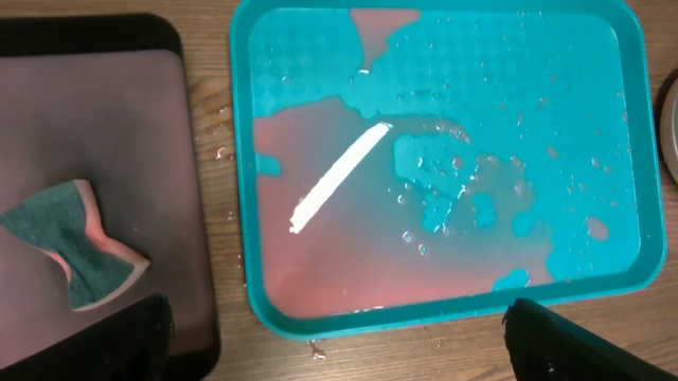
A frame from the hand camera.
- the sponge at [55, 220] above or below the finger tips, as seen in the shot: above
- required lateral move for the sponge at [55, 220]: left
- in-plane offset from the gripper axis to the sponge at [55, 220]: 20.0 cm to the left and 5.1 cm down
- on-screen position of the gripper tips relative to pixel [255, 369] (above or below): above
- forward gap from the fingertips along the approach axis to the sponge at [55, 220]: 13.4 cm
